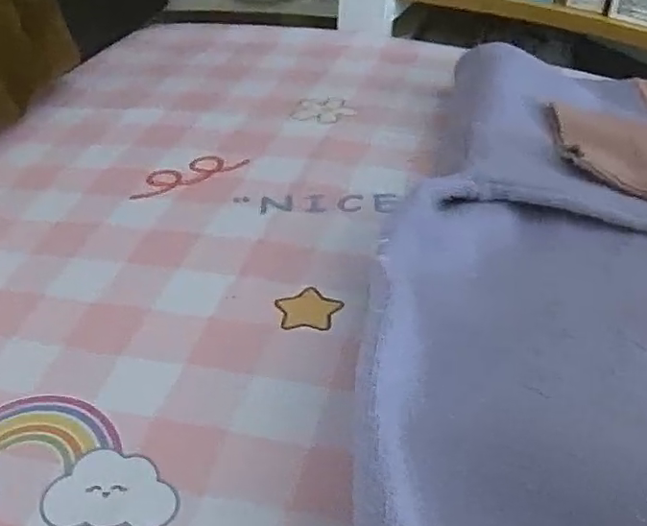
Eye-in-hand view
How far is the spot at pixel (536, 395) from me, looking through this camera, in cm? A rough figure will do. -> 22 cm.
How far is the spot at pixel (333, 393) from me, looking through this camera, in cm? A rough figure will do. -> 24 cm.
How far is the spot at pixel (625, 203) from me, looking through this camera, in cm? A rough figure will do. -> 32 cm.
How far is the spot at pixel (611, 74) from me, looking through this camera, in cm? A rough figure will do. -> 65 cm.
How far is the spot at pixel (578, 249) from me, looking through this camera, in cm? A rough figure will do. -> 30 cm.
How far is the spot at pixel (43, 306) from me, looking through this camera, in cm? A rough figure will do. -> 28 cm.
